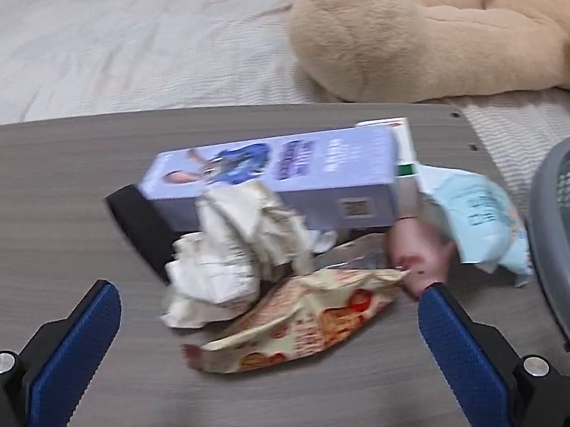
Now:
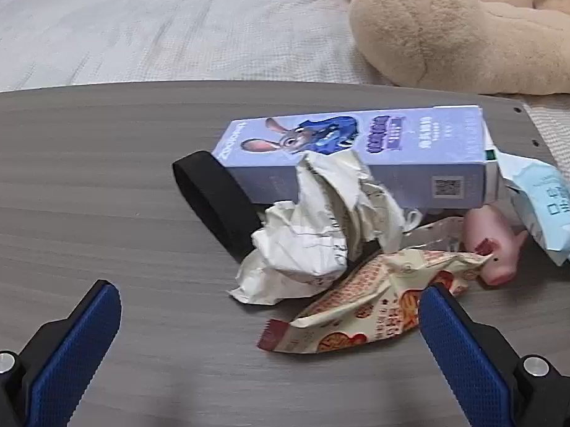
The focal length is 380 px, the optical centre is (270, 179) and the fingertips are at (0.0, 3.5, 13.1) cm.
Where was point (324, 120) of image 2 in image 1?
[240, 148]
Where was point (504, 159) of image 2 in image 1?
[425, 172]
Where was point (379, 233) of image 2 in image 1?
[294, 256]
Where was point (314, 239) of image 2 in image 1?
[218, 268]
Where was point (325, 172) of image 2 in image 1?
[224, 204]
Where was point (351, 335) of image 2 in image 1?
[269, 355]
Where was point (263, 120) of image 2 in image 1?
[186, 152]
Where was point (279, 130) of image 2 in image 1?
[198, 161]
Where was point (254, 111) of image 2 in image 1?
[185, 141]
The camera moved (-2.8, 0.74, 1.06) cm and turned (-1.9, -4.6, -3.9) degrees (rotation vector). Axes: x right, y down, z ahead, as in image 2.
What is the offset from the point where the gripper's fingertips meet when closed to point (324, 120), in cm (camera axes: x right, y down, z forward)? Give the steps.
In image 1: (240, 148)
Lens distortion: small
With the camera's turn undone = (240, 148) rotated by (1.9, 4.6, 3.9) degrees = (273, 134)
Disparity in x = 273 − 324 = -51 px
Pixels from centre = 273 − 270 = 3 px
Depth = (focal length × move right − pixels from centre × move ahead) ÷ disparity = (380 × (-2.8) − 3 × 1.06) ÷ (-51) = (-1064 − 3.18) ÷ (-51) = -1067.18 ÷ (-51) = 20.9 cm
Right of the camera = (x − centre x) × depth ÷ focal length = (324 − 270) × 20.9 ÷ 380 = 3.0 cm
Down from the camera = (y − centre y) × depth ÷ focal length = (120 − 179) × 20.9 ÷ 380 = -3.2 cm
From the fingertips = (right, down, depth) − fingertips = (3.0, -3.2, 20.9) − (0.0, 3.5, 13.1) = (3.0, -6.7, 7.8) cm
Would closing now pinch that exact spot? no
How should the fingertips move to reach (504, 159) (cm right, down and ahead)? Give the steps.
In image 1: (425, 172)
Lens distortion: too large to triangulate
Estimated depth ≈ 18.3 cm
Right of the camera ≈ 13.1 cm
Down from the camera ≈ -1.1 cm
From the fingertips = (right, down, depth) − fingertips = (13.1, -1.1, 18.3) − (0.0, 3.5, 13.1) = (13.1, -4.6, 5.2) cm
Would closing now pinch that exact spot? no
